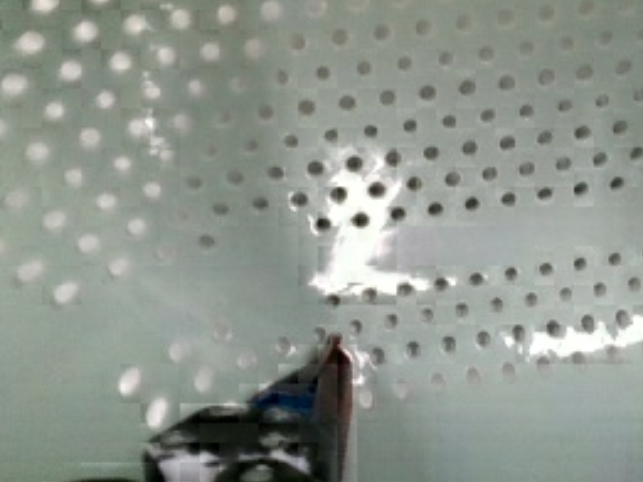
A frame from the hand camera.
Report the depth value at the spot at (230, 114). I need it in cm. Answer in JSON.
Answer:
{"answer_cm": 18.8}
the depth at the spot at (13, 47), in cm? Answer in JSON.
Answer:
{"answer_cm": 19.1}
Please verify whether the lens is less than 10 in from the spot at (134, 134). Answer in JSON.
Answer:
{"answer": true}
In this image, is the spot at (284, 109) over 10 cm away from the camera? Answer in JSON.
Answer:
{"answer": true}
